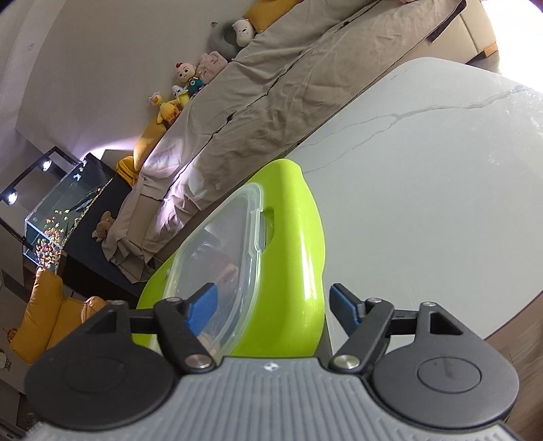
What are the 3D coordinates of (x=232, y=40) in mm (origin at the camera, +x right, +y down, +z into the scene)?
(-259, -1242, 1309)

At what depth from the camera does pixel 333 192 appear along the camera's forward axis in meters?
0.429

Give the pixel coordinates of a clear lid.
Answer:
[217,251]

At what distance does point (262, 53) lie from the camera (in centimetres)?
123.7

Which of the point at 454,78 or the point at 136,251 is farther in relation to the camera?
the point at 136,251

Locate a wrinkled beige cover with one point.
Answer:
(288, 84)

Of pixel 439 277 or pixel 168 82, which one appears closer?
pixel 439 277

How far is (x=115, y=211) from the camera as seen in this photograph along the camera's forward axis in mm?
1643

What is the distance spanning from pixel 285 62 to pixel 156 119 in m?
0.989

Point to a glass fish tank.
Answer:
(61, 217)

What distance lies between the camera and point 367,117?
1.567ft

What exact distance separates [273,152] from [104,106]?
1.597 metres

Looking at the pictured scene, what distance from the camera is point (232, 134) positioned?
1.131 metres

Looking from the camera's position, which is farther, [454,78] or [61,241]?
[61,241]

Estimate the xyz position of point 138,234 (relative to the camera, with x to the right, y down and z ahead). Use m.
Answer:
(-0.831, 0.034, 1.430)

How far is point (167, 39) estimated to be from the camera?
1.299 meters

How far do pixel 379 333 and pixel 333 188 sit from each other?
1.282 ft

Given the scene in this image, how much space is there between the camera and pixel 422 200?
0.283 metres

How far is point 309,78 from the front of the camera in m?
0.869

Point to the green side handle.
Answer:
(299, 237)

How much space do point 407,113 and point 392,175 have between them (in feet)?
0.524
